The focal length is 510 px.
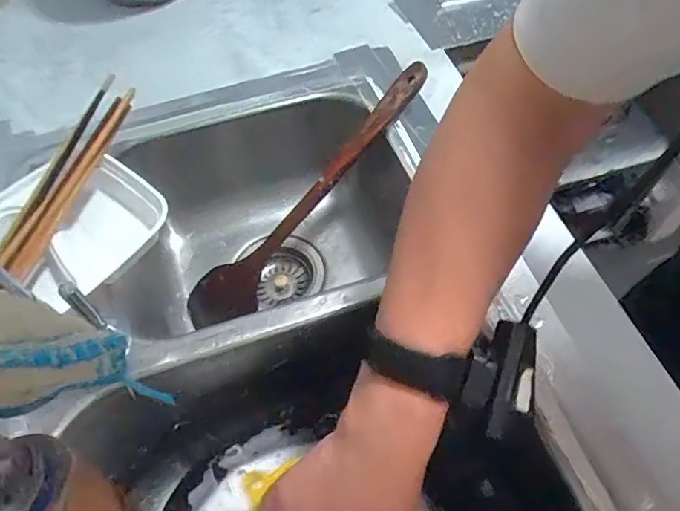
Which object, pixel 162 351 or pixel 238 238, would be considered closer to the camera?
pixel 162 351

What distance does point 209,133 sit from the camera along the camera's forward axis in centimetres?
55.9

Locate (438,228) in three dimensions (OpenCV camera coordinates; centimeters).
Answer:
(5.5, -1.5, 28.4)

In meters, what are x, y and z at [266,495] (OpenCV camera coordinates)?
(-0.055, 0.179, 0.381)

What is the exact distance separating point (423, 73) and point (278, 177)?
0.690 feet

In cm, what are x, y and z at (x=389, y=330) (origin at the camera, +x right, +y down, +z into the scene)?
(2.9, 4.4, 30.4)

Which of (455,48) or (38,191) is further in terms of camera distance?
(455,48)

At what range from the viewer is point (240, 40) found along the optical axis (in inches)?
25.17

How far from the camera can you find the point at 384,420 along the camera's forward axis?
0.998 ft

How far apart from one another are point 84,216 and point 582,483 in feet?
1.576

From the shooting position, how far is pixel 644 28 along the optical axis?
0.726ft

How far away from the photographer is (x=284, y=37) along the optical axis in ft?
2.114

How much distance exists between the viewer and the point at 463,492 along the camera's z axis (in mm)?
409

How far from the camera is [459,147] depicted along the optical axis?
0.908ft

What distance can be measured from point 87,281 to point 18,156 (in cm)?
21.6

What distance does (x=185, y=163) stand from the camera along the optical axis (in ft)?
1.860

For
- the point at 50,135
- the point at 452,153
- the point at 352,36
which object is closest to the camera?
the point at 452,153

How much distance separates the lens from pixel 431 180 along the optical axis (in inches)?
11.30

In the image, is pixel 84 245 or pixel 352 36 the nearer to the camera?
pixel 84 245

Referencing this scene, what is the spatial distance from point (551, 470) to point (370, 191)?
1.285ft

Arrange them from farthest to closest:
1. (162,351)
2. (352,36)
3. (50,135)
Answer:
(352,36) > (50,135) > (162,351)

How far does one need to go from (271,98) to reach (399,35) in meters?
0.290

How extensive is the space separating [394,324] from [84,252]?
1.119ft
